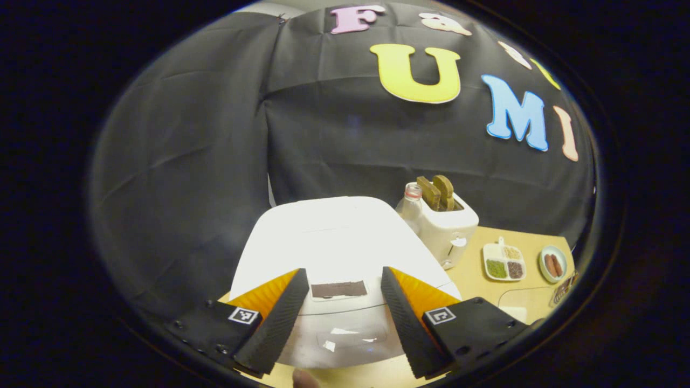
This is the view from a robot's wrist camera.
Say the depth of the point at pixel (329, 242). 0.206 metres
closer to camera: the point at pixel (338, 289) or point (228, 172)? the point at pixel (338, 289)
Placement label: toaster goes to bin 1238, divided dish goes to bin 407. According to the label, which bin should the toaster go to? The toaster should go to bin 1238.
Is point (285, 133) or point (425, 98) the nearer one? point (425, 98)
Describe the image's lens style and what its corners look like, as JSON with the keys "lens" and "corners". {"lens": "fisheye", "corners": "black"}
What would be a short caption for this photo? Gripper view of a kitchen-style tabletop
Taking depth into account, what's the distance between point (228, 172) and point (461, 259)? 0.877 metres
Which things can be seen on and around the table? There is a large white object, a white toaster with bread-like slices, a bottle, a divided dish of colorful contents, and a small round dish holding brownish items.
